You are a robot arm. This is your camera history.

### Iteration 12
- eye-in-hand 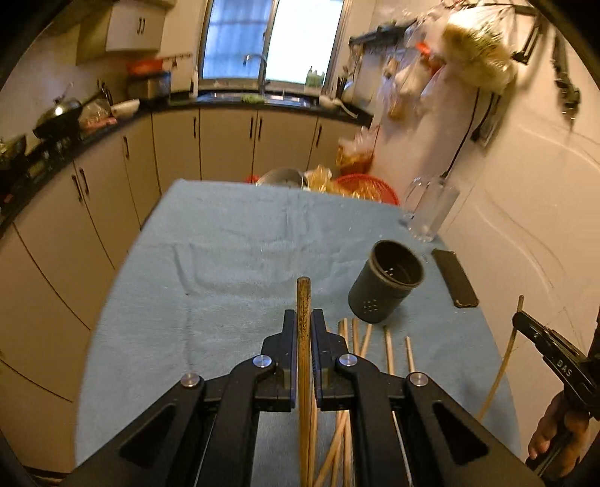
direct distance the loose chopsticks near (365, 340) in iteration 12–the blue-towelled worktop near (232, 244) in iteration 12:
10 in
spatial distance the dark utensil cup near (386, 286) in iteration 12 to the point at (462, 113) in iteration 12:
26 in

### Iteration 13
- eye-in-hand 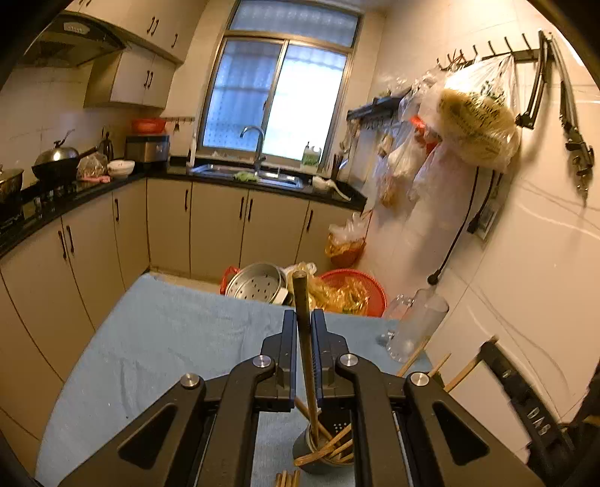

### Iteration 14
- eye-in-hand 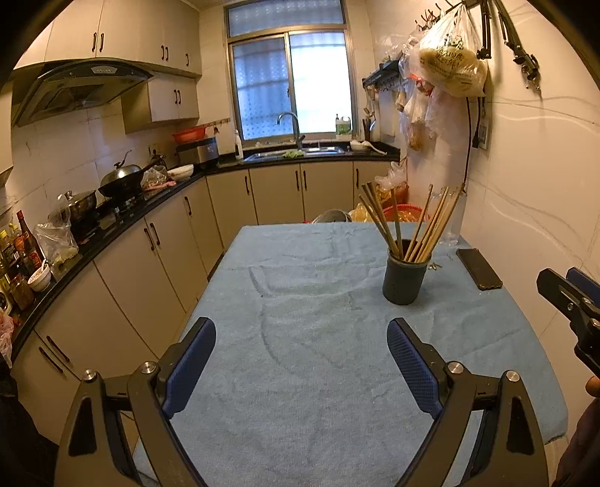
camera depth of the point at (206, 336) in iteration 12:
10 in
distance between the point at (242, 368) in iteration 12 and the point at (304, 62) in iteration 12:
83 in
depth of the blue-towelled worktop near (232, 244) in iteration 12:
15 in
